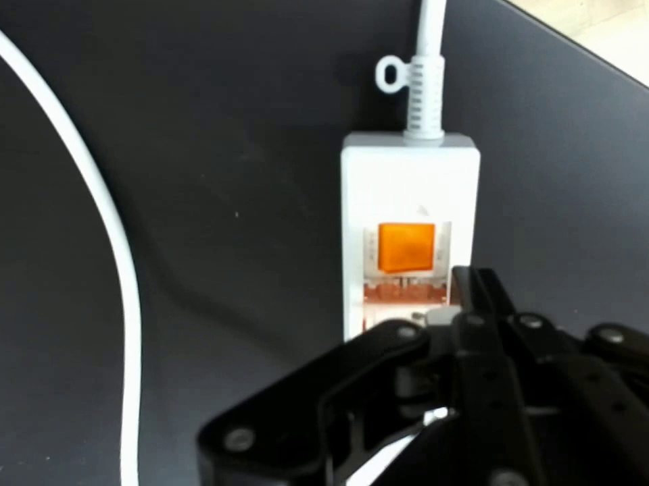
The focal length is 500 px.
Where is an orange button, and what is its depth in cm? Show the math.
Position in the image: (407, 246)
Edge pixels: (378, 248), (434, 248)
Apparent span = 434 - 378 = 56 px
True span ≈ 2.1 cm
Distance from the camera = focal length × true span / apparent span = 500 × 2.1 / 56 = 18.8 cm
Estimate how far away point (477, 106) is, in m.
0.205
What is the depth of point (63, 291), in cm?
23.5
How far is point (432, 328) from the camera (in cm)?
13.4
